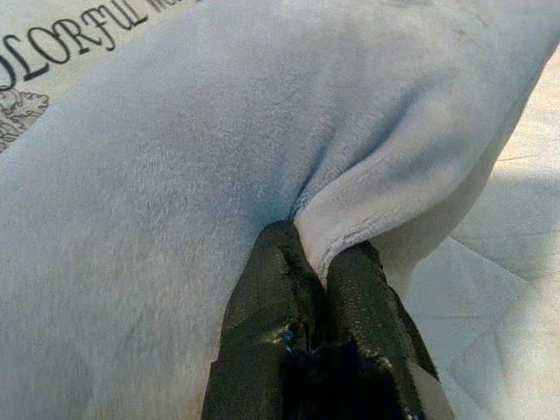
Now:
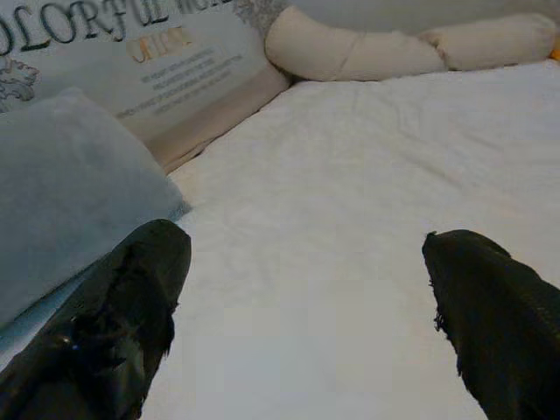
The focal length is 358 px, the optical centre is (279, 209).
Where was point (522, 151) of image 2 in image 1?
out of view
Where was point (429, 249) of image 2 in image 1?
on the gripper
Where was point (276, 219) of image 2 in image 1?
hidden
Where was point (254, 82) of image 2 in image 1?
hidden
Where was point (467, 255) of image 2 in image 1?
on the gripper
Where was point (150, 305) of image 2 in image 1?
on the gripper
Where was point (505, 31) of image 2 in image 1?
out of view
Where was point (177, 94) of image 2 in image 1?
hidden
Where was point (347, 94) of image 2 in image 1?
hidden
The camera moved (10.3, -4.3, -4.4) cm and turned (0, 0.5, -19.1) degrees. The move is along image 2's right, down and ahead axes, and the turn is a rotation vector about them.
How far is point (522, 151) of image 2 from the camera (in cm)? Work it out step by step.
Same point in image 1: out of view, so can't triangulate
Depth ≈ 54.6 cm
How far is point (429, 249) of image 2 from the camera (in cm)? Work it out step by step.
Same point in image 1: it moves with the camera, so can't triangulate
Depth ≈ 9.9 cm
